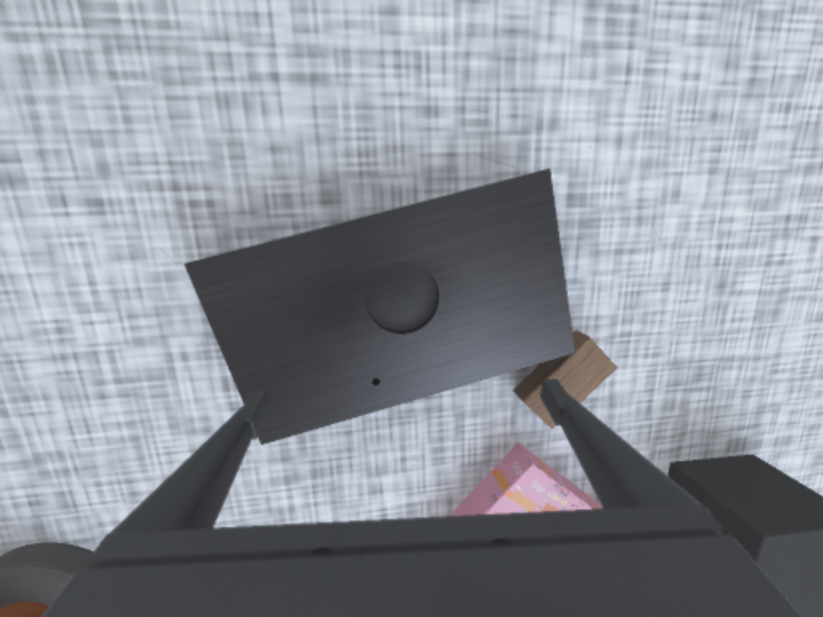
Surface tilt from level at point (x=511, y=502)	1 deg
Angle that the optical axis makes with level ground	74 deg
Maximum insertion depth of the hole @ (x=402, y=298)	0.6 centimetres
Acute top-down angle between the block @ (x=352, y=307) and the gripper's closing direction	13 deg
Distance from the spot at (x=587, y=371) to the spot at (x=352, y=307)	16.0 centimetres
